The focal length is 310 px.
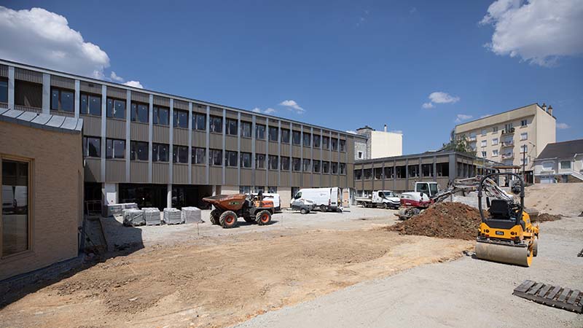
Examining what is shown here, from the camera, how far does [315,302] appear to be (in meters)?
5.90

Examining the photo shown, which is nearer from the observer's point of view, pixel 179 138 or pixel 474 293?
pixel 474 293

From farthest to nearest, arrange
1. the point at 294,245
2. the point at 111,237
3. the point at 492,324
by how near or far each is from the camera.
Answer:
the point at 111,237, the point at 294,245, the point at 492,324

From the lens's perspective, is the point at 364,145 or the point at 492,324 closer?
the point at 492,324

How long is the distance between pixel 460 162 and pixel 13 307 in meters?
40.0

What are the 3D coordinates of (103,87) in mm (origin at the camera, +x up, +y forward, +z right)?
(6125, 25156, -15092)

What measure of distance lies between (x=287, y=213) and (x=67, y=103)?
64.8ft

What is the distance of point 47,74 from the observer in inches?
894

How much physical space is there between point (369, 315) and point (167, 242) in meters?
10.4

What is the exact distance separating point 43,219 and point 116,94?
20.9 metres

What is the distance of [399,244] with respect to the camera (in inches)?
510

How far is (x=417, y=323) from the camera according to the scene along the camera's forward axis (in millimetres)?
4965

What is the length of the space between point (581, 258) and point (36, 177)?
16193 mm

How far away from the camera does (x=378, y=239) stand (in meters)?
14.2

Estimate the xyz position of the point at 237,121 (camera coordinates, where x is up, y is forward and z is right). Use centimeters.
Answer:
(456, 3347, -581)

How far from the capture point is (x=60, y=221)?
335 inches

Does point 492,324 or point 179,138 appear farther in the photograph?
point 179,138

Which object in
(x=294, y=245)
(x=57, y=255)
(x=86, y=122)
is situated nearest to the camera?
(x=57, y=255)

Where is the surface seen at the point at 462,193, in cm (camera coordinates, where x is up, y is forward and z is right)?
(-252, 2673, 1461)

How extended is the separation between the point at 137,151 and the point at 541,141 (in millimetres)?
65242

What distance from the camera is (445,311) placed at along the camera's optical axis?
549 cm

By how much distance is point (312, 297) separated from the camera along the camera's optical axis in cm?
632

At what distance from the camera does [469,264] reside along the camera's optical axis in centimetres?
921
